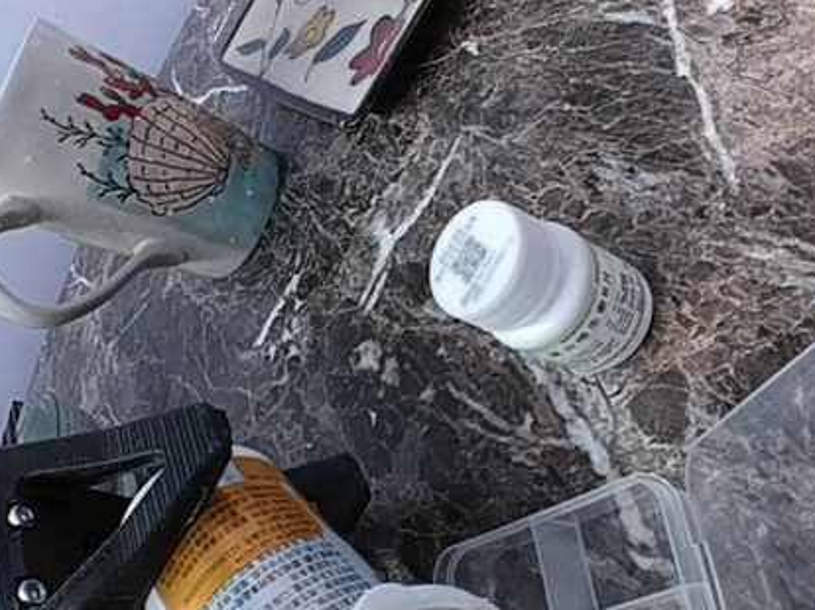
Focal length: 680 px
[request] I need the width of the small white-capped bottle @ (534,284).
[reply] about 1.1 in
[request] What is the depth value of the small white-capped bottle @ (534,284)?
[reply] about 5.2 in
